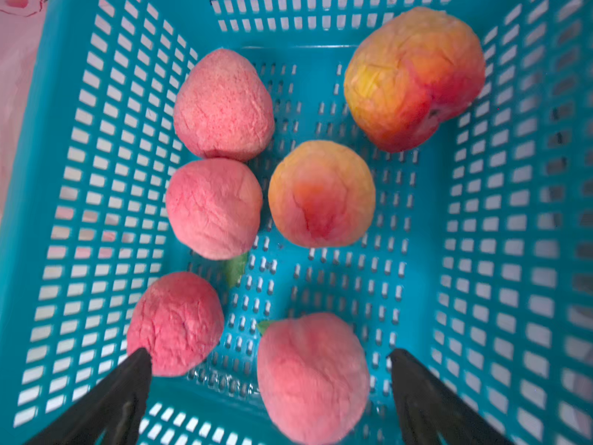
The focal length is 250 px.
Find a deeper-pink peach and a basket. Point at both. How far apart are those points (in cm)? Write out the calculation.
Deeper-pink peach: pixel (175, 324), depth ≈ 15.6 cm
Basket: pixel (82, 192), depth ≈ 14.9 cm
Gap in the image plane ≈ 9.3 cm
Depth gap = 15.6 − 14.9 = 0.7 cm
Distance = √(gap in the image plane² + depth gap²) = √(9.3² + 0.7²) = 9.3 cm
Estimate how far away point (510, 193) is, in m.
0.121
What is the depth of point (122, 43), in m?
0.159
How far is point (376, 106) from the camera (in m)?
0.141
